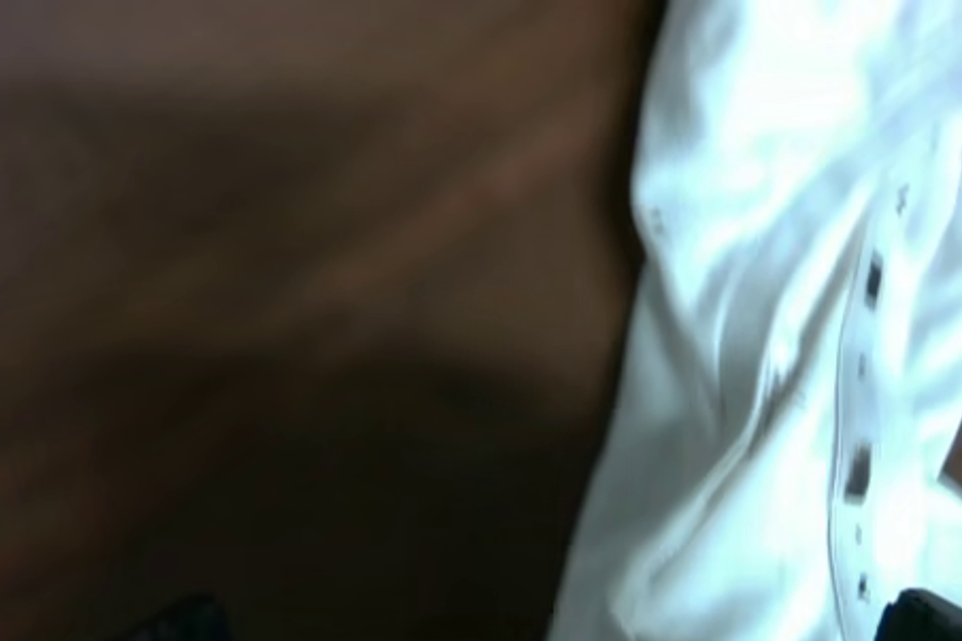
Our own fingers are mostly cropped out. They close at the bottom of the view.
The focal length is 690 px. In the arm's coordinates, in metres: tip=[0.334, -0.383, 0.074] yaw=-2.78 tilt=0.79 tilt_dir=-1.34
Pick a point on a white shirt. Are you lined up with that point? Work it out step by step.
White shirt: pixel (873, 130)
Spot straight below the gripper: (509, 624)
Error right in the picture ~ 0.100 m
Error up in the picture ~ 0.137 m
Picture right, in the arm's axes = (cos(yaw), sin(yaw)) = (cos(-2.78), sin(-2.78)) = (-0.935, -0.354)
Picture up, in the arm's axes = (-sin(yaw), cos(yaw)) = (0.354, -0.935)
Move = error right * picture right + error up * picture up = 0.100 * (-0.935, -0.354) + 0.137 * (0.354, -0.935) = (-0.045, -0.163) m
Target = tip + move = (0.334, -0.383) + (-0.045, -0.163) = (0.289, -0.546) m
Length of the move = sqrt((-0.045)**2 + (-0.163)**2) = 0.169 m
Lined up (within 0.02 m)? 0.169 >= 0.02, so no
